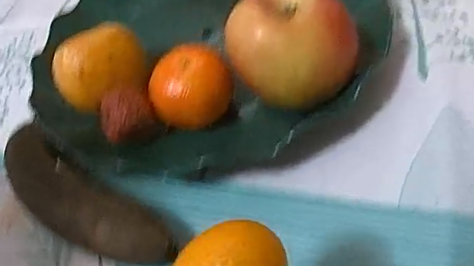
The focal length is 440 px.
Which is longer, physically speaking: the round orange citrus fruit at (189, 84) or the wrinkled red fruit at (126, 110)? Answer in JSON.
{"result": "round orange citrus fruit"}
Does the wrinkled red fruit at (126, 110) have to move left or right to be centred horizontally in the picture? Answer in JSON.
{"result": "right"}
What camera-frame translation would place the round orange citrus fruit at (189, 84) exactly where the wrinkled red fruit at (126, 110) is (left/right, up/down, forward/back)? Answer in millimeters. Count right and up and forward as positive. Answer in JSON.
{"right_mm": -34, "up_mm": -12, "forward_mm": 5}
